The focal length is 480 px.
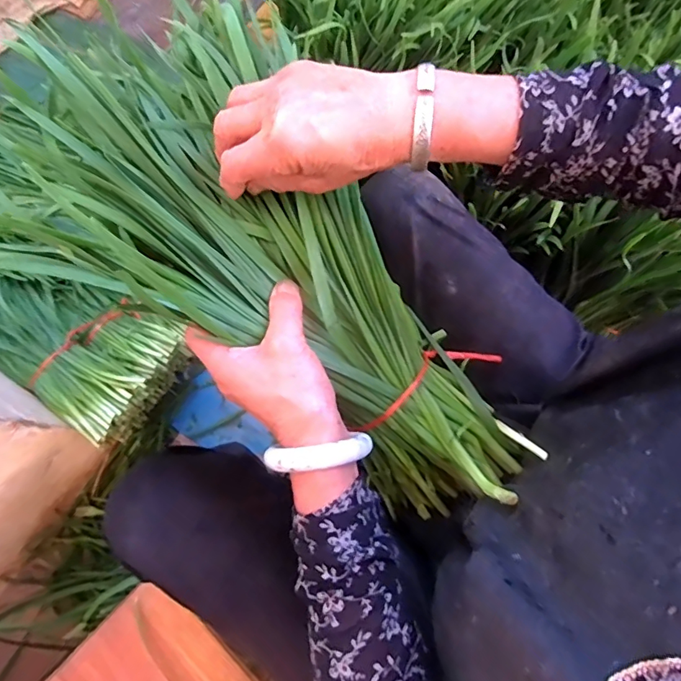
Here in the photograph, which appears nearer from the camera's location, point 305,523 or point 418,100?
point 418,100

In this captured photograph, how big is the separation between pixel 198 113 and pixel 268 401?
216 mm

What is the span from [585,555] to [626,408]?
92 mm

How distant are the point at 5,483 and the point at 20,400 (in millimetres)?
105

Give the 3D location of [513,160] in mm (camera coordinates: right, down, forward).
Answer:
(104, -109, 286)

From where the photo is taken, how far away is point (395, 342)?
0.370 meters

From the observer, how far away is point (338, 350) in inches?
13.99

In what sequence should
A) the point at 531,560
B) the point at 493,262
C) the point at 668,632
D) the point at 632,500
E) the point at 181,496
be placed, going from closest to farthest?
the point at 668,632, the point at 632,500, the point at 531,560, the point at 181,496, the point at 493,262

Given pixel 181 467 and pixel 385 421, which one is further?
pixel 181 467

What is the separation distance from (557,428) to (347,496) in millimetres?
164

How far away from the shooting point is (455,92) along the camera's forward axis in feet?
0.878

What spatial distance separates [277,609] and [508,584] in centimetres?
21.1

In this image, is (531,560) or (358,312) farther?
(358,312)

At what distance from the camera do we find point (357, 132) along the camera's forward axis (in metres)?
0.268

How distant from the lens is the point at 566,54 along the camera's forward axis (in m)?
0.527

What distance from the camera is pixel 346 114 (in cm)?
26.6

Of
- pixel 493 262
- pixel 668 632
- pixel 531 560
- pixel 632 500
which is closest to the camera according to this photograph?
pixel 668 632

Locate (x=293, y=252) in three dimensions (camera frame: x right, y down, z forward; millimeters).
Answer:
(-35, -66, 349)

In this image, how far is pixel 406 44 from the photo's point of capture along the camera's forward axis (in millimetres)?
517

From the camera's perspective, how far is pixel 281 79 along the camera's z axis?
0.881ft

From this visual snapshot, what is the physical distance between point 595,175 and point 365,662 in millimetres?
320

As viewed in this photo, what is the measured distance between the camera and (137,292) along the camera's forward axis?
29.7 cm

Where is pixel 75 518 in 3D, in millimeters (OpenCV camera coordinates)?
(-435, 287, 793)
